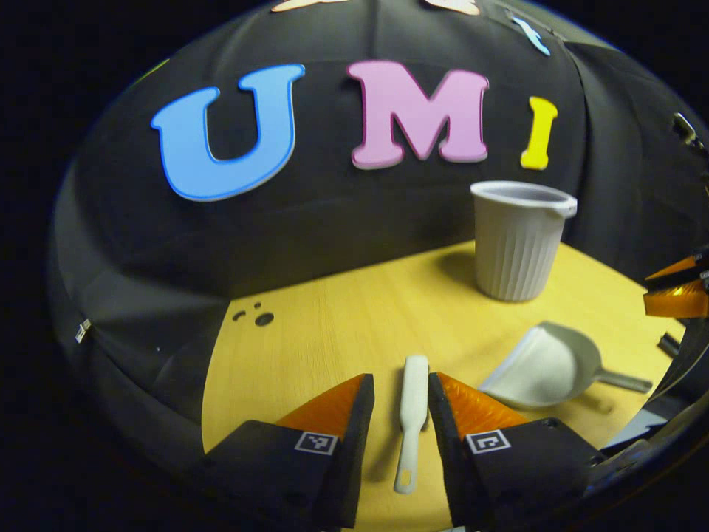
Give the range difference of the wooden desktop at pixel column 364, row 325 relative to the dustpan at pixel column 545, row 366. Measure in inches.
8.2
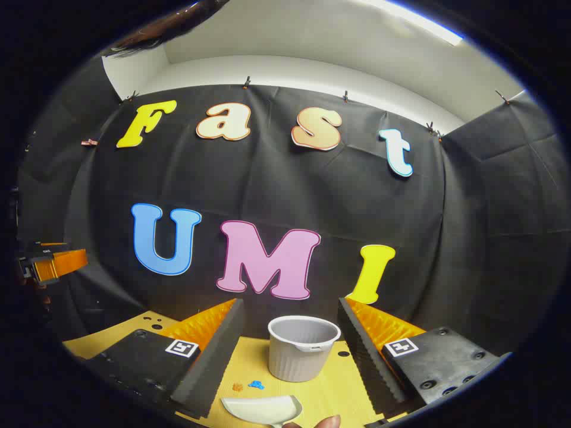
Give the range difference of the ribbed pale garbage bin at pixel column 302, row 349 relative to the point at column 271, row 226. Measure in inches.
-12.1
